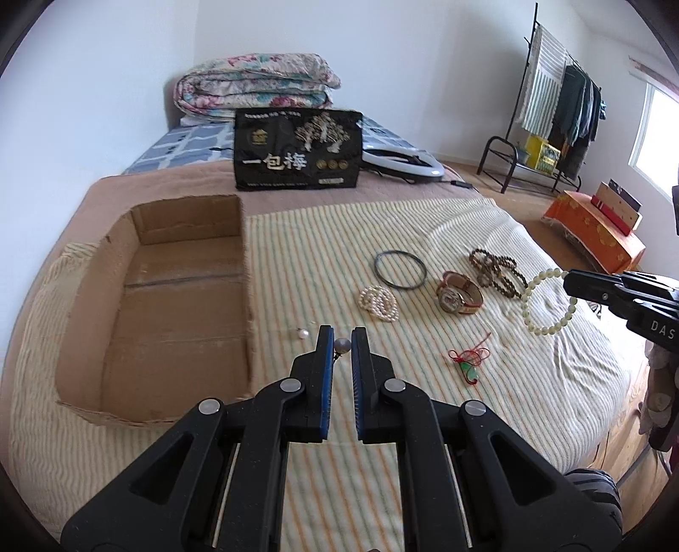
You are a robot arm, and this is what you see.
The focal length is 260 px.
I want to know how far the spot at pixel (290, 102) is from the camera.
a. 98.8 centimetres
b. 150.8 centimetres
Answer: a.
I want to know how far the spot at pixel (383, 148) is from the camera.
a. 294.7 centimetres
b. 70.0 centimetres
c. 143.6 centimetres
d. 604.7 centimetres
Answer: b.
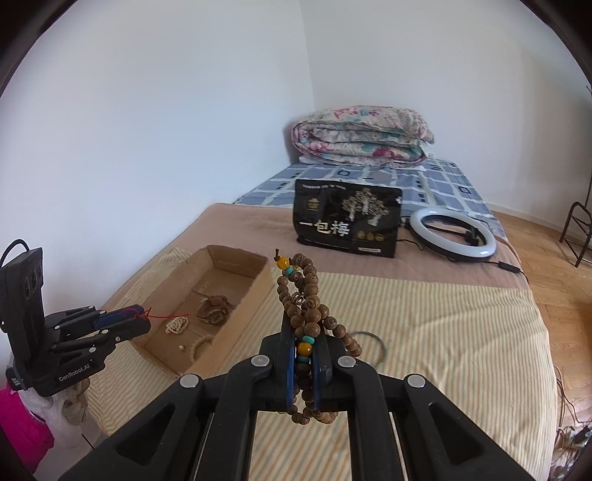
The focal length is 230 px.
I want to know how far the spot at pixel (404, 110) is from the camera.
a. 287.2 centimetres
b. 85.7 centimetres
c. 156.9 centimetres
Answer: b.
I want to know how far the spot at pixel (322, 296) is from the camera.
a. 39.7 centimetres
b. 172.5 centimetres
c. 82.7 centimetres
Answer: a.
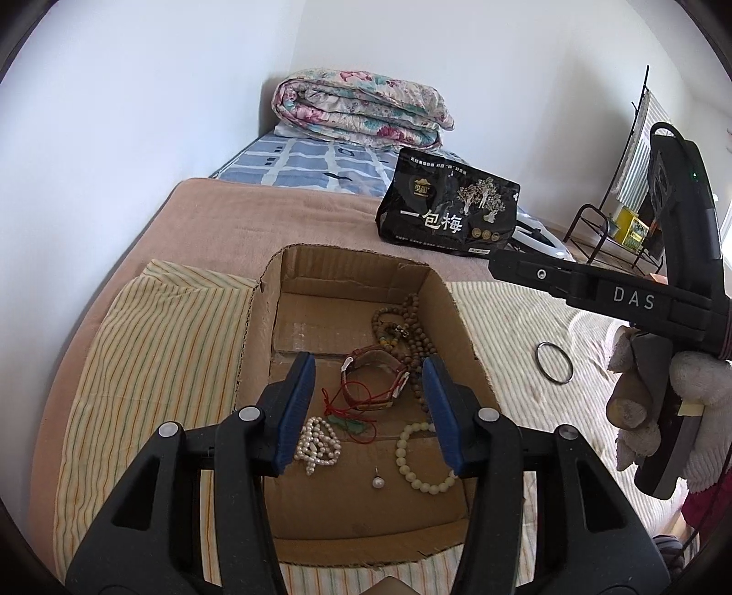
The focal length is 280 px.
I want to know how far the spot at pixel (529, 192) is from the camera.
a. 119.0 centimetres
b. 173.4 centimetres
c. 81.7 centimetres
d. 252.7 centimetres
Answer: b.
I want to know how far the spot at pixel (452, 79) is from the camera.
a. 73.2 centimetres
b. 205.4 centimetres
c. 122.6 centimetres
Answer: c.
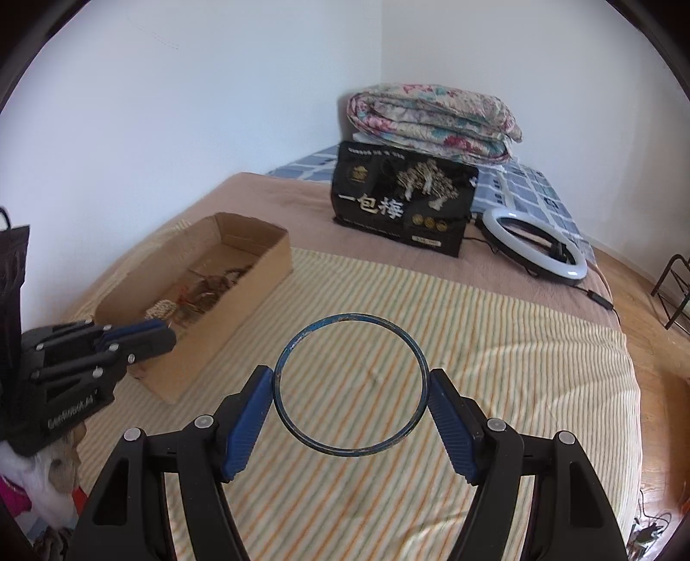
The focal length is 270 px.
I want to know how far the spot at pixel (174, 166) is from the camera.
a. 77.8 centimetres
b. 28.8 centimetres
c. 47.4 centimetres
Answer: c.
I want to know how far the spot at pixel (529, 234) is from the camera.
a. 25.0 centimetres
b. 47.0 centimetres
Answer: b.
